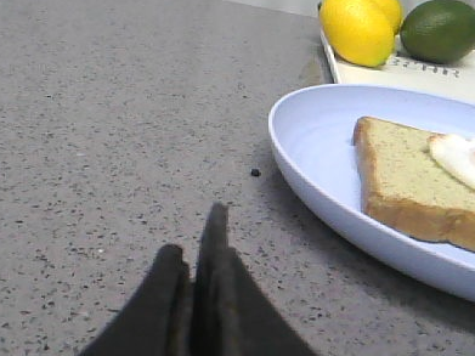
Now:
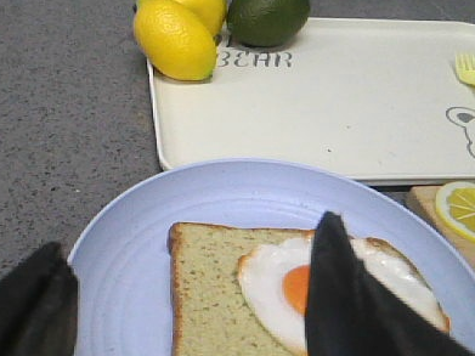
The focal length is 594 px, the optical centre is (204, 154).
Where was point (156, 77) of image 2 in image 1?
[333, 55]
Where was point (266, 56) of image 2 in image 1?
[434, 67]
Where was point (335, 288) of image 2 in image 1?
on the gripper
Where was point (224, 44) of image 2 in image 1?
[394, 53]
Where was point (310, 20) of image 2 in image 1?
out of view
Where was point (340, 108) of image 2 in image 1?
out of view
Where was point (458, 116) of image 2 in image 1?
out of view
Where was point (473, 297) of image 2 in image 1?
out of view
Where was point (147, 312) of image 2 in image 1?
[334, 171]
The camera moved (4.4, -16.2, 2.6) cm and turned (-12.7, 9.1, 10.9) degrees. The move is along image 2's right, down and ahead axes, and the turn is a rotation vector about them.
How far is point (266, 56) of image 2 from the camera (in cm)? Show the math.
Same point in image 1: (434, 67)
Lens distortion: small
With the camera's turn undone = (434, 67) rotated by (12.7, -9.1, -10.9) degrees = (309, -101)
Shift in y = -101 - 56 = -157 px
Pixels from centre = -101 - 154 = -255 px
Depth = (focal length · move down - pixels from centre · move ahead) / shift = (594 · (-16.2) - (-255) · 2.6) / (-157) = (-9622.8 - (-663)) / (-157) = -8959.8 / (-157) = 57.1 cm
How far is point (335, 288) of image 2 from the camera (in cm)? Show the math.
Same point in image 1: it moves with the camera, so can't triangulate
Depth by eye ≈ 10.5 cm
